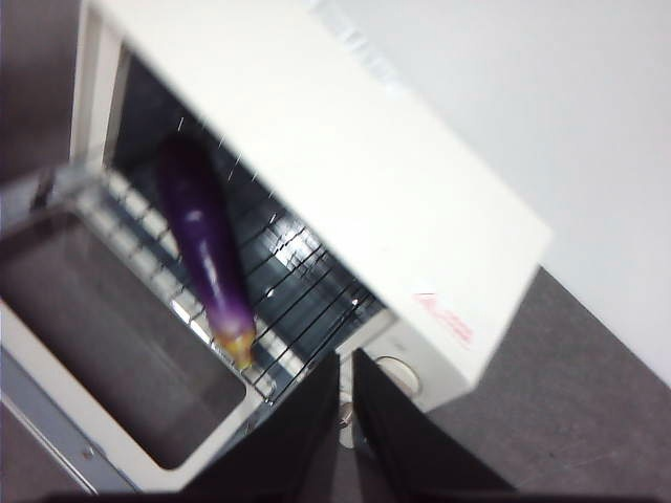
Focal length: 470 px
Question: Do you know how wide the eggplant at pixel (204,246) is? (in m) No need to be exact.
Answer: 0.04 m.

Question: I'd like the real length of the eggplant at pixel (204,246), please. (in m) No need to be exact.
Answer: 0.19 m.

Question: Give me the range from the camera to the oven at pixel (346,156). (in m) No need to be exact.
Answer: 0.35 m.

